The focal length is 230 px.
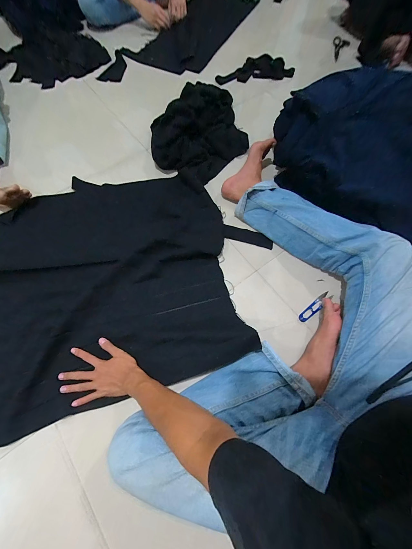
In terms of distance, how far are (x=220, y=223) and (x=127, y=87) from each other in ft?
2.872

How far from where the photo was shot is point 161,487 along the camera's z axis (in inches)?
14.27

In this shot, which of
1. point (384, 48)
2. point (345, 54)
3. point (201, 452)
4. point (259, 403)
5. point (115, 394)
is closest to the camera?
point (201, 452)

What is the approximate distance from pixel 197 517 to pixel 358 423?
0.310m

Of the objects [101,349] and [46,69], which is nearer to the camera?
[101,349]

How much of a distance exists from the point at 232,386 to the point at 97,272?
0.449 metres

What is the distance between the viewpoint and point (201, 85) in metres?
0.758

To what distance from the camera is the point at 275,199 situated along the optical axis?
2.131 ft

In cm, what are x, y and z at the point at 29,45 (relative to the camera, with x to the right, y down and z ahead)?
(-77.6, -100.5, 99.8)

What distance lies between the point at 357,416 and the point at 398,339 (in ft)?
0.565

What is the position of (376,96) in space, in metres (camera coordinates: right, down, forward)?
(0.436, -0.454, 0.580)

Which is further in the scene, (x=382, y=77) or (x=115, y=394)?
(x=382, y=77)

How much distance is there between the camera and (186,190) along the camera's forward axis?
2.380 feet

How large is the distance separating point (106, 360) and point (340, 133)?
86.2cm

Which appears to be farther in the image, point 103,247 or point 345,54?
point 345,54

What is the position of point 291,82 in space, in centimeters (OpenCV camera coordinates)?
(37.8, -85.3, 100.8)

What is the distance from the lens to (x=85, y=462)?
18.29 inches

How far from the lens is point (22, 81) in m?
0.999

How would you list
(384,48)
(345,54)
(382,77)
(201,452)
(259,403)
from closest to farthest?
1. (201,452)
2. (259,403)
3. (382,77)
4. (384,48)
5. (345,54)

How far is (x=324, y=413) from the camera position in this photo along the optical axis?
41.5cm

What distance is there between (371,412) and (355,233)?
387mm

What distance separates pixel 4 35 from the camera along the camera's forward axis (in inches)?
46.44

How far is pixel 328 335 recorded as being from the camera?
519 millimetres
